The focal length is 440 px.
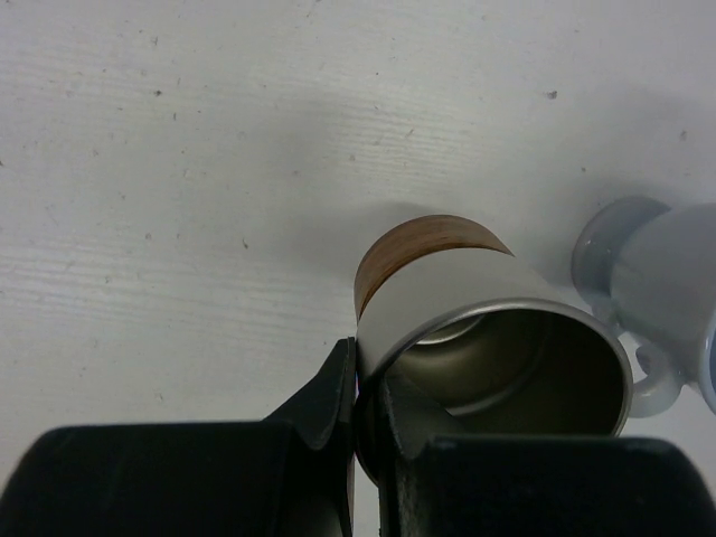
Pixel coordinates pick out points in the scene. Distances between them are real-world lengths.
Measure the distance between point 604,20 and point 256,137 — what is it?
0.165 m

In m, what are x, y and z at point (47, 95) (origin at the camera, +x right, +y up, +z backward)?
(-0.129, 0.073, -0.175)

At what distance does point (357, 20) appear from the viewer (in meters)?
0.182

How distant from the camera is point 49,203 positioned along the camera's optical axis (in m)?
0.188

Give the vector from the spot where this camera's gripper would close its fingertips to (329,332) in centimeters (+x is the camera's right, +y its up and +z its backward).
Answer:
(-1.8, -1.1, -7.7)

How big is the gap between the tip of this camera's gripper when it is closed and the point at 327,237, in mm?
72

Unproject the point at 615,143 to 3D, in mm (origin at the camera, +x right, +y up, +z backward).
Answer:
(123, 65, -215)

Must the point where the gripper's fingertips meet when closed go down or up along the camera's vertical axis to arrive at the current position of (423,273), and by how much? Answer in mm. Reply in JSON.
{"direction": "up", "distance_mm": 18}

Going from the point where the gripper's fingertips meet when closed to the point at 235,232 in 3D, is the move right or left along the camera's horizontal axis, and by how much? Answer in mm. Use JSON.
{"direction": "left", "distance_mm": 59}

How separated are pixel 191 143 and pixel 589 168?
0.617ft

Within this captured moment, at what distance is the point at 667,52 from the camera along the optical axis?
0.204 m

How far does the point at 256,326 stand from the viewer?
21.9 cm

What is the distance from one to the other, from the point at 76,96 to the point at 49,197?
0.045 m

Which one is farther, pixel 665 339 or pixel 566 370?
pixel 665 339

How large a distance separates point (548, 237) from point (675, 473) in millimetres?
211

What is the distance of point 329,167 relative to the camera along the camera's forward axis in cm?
20.0

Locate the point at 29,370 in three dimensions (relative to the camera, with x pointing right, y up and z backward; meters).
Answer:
(-0.163, -0.046, -0.211)

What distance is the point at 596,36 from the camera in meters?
0.198

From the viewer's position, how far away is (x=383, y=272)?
0.137 metres

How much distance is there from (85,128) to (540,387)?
0.204 metres

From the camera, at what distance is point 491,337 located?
16.6 cm

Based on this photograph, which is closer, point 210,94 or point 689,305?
point 689,305

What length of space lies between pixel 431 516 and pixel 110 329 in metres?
0.214

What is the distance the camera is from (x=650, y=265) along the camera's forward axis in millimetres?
180

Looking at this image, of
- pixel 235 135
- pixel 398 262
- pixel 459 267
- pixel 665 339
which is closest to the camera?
pixel 459 267

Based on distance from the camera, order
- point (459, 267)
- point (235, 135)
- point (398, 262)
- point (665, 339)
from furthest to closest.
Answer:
point (235, 135) → point (665, 339) → point (398, 262) → point (459, 267)

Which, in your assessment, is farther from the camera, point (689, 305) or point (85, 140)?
point (85, 140)
